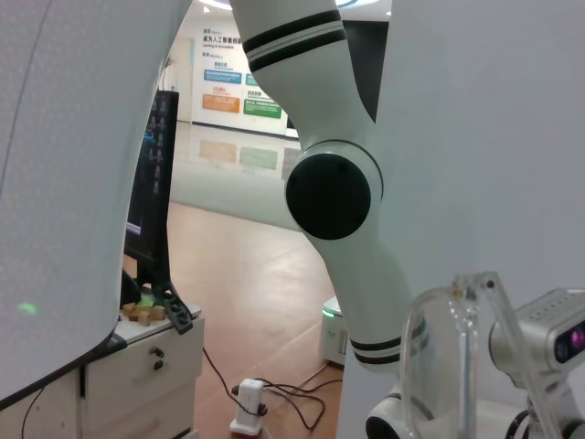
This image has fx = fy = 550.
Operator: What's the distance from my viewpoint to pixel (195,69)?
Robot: about 7.932 metres
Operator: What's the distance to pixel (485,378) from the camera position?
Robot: about 0.696 metres
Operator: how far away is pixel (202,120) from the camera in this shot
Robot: about 8.023 metres
